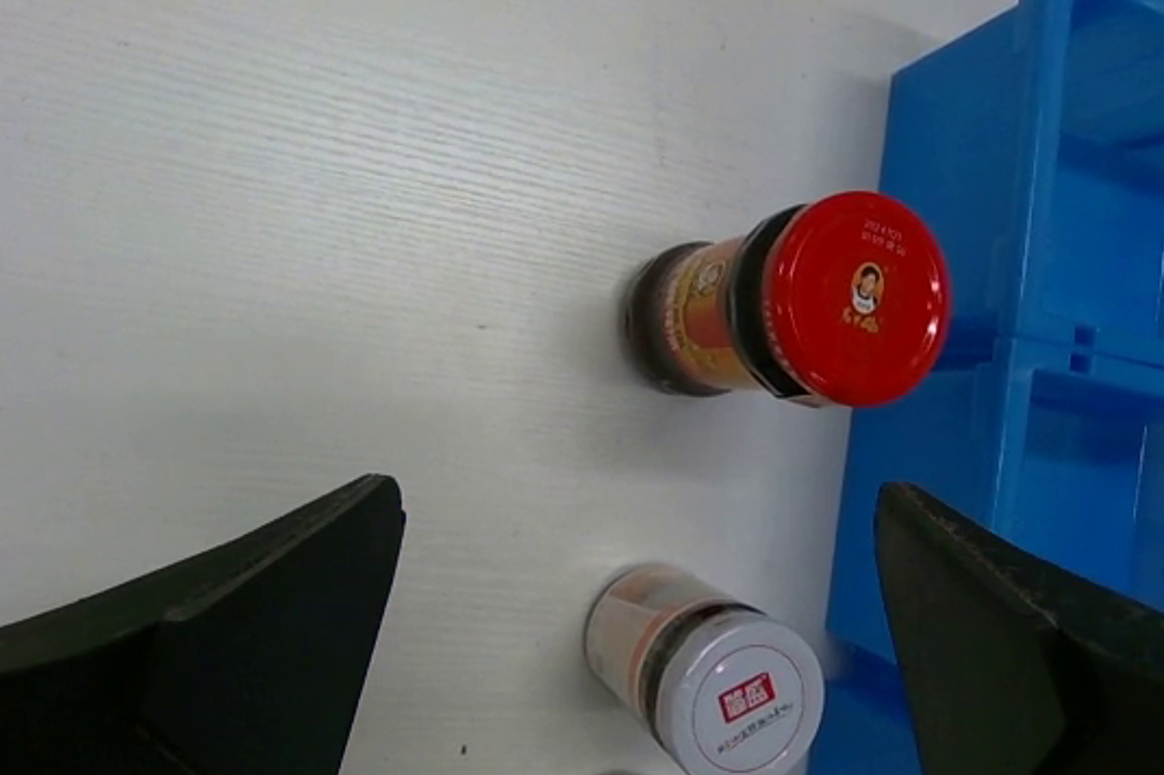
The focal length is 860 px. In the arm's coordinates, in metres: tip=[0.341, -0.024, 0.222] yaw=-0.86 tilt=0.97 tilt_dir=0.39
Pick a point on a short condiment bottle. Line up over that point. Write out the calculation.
Short condiment bottle: pixel (719, 678)
Spot straight below the gripper: (431, 449)
Gap right in the image ≈ 0.081 m
Gap up in the image ≈ -0.075 m
Image right, in the arm's axes = (cos(yaw), sin(yaw)) = (cos(-0.86), sin(-0.86)) = (0.652, -0.758)
Image up, in the arm's axes = (-sin(yaw), cos(yaw)) = (0.758, 0.652)
Move = gap right × image right + gap up × image up = 0.081 × (0.652, -0.758) + (-0.075) × (0.758, 0.652) = (-0.004, -0.110) m
New position = tip + move = (0.341, -0.024) + (-0.004, -0.110) = (0.337, -0.134) m
Length of the move = √((-0.004)² + (-0.110)²) = 0.110 m
Lined up before the move (within 0.02 m)? 0.110 ≥ 0.02, so no
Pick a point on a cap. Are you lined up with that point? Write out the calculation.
Cap: pixel (856, 285)
Spot straight below the gripper: (431, 449)
Gap right in the image ≈ 0.102 m
Gap up in the image ≈ 0.054 m
Image right, in the arm's axes = (cos(yaw), sin(yaw)) = (cos(-0.86), sin(-0.86)) = (0.652, -0.758)
Image up, in the arm's axes = (-sin(yaw), cos(yaw)) = (0.758, 0.652)
Move = gap right × image right + gap up × image up = 0.102 × (0.652, -0.758) + 0.054 × (0.758, 0.652) = (0.107, -0.042) m
New position = tip + move = (0.341, -0.024) + (0.107, -0.042) = (0.448, -0.066) m
Length of the move = √(0.107² + (-0.042)²) = 0.115 m
Lined up (within 0.02 m)? 0.115 ≥ 0.02, so no
